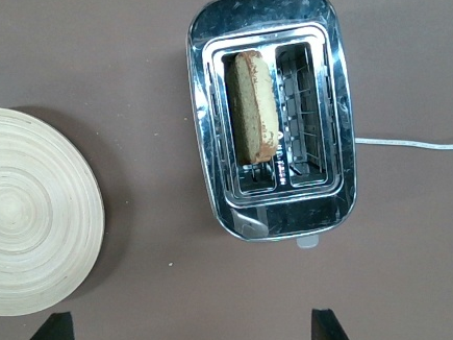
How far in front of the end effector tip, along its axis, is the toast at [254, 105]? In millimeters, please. Close to 214mm.
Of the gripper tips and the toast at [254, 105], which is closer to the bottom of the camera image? The gripper tips are nearer the bottom of the camera image than the toast at [254, 105].
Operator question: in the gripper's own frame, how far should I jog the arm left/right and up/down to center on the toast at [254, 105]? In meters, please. It's 0.044m right and 0.094m up in the gripper's frame.
